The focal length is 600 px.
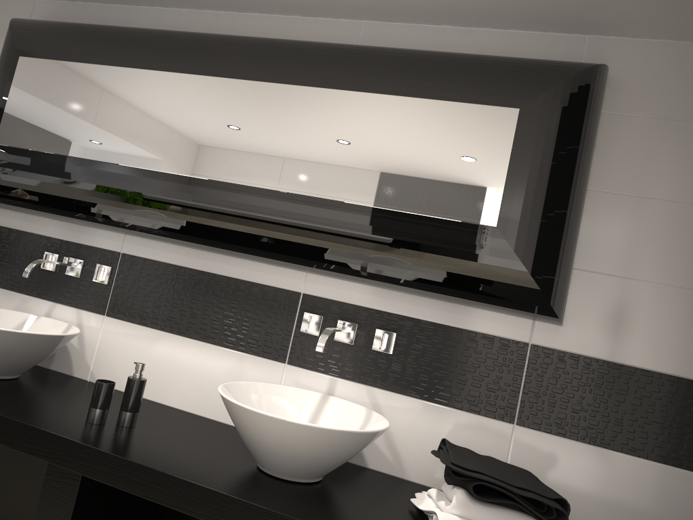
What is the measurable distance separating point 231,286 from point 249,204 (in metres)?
0.42

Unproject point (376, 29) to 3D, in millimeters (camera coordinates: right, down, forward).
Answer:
(121, -845, 2406)

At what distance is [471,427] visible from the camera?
2066mm

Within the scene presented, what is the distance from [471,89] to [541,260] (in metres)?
0.61

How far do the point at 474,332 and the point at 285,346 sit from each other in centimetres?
72

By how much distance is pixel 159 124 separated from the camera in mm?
2318

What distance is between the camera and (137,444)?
1.84m

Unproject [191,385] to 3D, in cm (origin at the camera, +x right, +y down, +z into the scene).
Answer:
(-62, 58, 239)

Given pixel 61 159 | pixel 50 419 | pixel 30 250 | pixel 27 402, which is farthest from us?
pixel 30 250

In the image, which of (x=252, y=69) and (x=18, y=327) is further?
(x=18, y=327)

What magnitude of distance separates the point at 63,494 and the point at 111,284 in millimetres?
1023

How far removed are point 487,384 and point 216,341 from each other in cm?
106

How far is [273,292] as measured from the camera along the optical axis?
2.36 metres

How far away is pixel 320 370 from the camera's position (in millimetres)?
2253

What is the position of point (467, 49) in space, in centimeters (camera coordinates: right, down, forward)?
(46, -72, 228)

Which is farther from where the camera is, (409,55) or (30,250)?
(30,250)

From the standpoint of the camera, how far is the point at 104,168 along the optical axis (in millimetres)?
2367

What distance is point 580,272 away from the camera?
80.4 inches

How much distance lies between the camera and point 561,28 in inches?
84.8

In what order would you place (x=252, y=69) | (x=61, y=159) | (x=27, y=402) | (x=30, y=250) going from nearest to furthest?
(x=27, y=402), (x=252, y=69), (x=61, y=159), (x=30, y=250)

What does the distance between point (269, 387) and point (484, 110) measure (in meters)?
1.21

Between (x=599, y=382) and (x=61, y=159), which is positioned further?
(x=61, y=159)

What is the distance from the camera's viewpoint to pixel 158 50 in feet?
7.85
